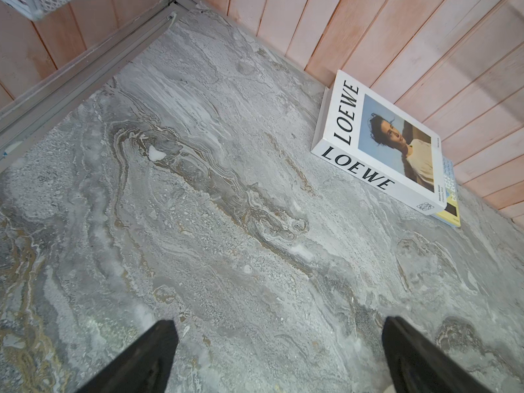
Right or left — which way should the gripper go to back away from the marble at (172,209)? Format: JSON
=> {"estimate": "right"}
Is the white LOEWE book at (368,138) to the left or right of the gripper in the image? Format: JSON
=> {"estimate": "right"}
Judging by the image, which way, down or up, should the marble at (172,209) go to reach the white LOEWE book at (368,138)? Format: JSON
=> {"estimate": "up"}
